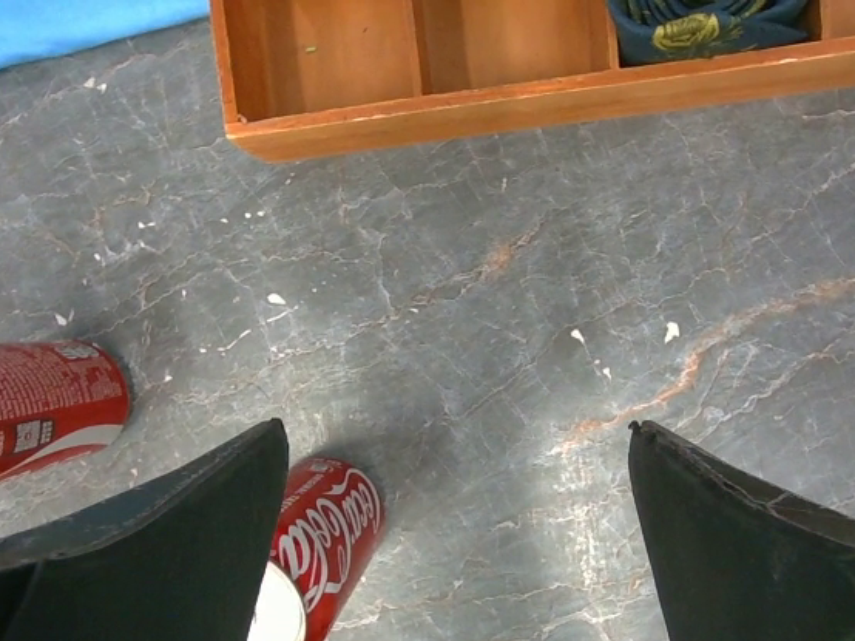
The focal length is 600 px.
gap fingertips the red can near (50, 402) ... 22 cm.
